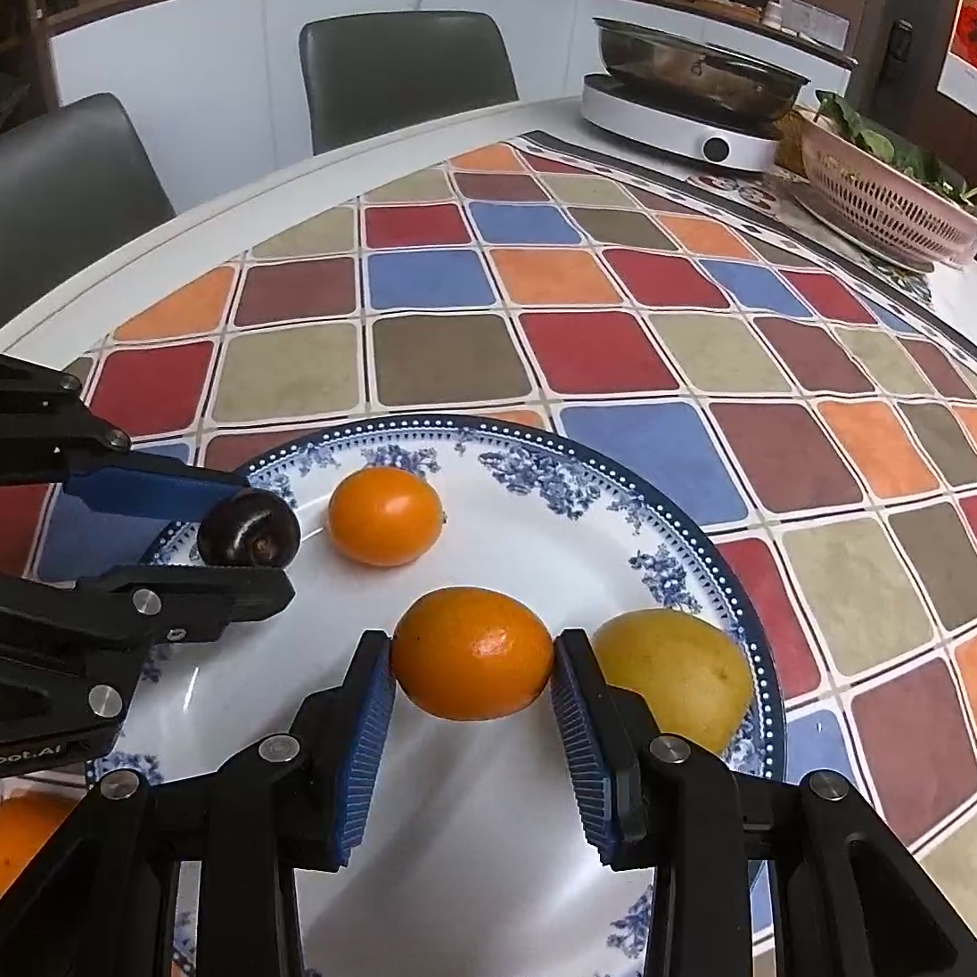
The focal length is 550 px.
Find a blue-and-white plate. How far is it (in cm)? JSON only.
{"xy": [519, 848], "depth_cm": 12.9}
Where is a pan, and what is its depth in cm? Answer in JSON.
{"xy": [702, 71], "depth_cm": 38.7}
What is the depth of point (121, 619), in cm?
9.5
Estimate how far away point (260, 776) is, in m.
0.069
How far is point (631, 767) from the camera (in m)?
0.073
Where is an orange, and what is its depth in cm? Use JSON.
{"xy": [472, 653], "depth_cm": 10.7}
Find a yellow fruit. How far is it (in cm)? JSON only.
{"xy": [679, 678], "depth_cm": 11.9}
